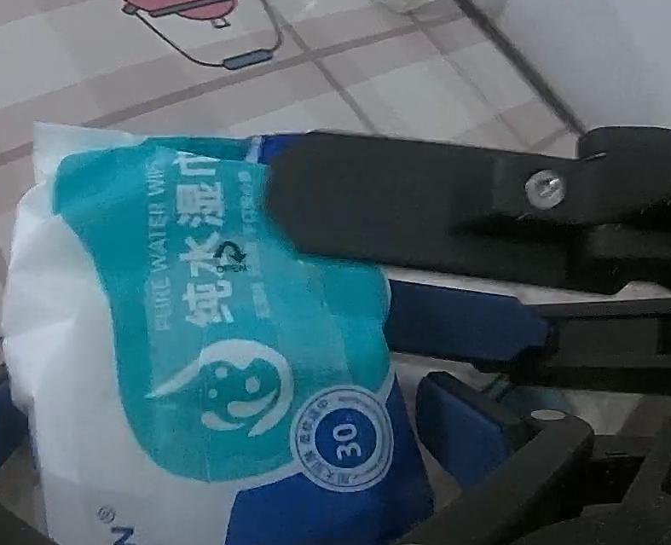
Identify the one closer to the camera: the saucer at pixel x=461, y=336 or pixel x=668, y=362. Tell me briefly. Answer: The camera can't see the saucer from here.
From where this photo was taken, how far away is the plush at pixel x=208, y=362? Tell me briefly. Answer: I can't see the plush here.
